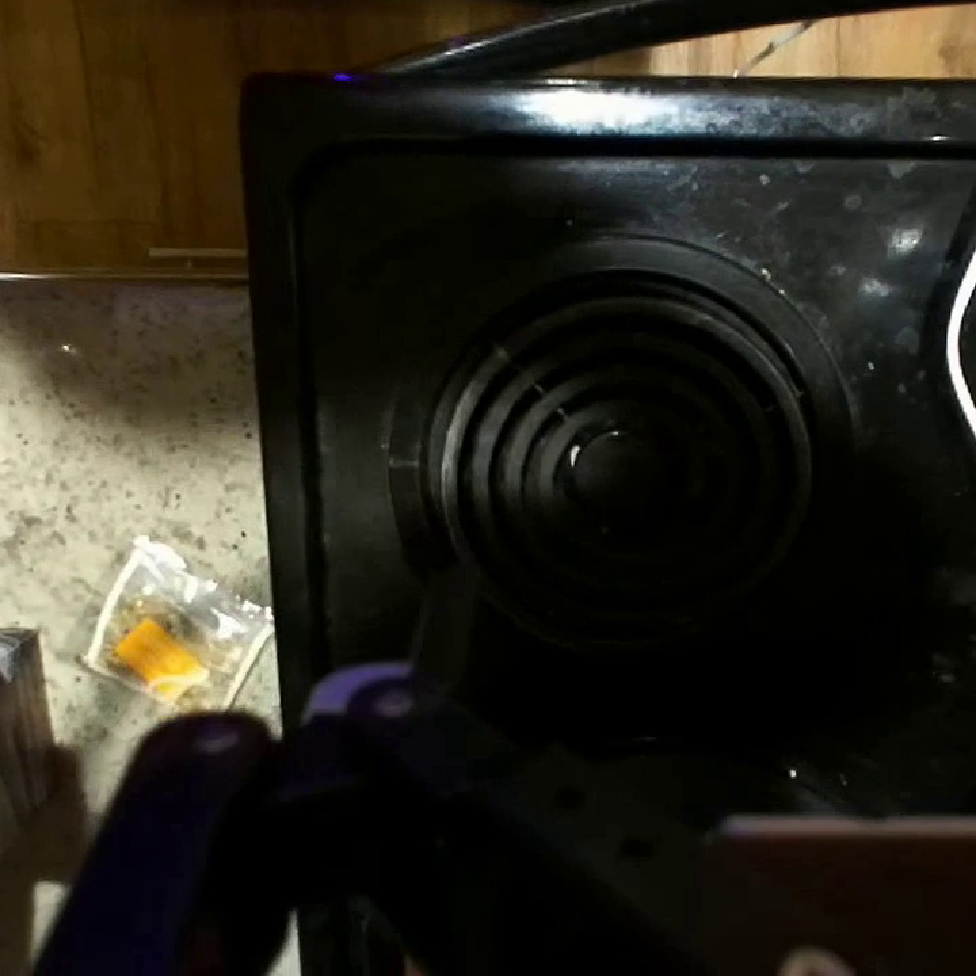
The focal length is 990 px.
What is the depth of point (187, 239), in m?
1.282
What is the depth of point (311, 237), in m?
0.379
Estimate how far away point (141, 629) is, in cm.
46.1
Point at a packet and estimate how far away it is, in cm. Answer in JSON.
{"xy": [176, 641], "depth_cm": 46.2}
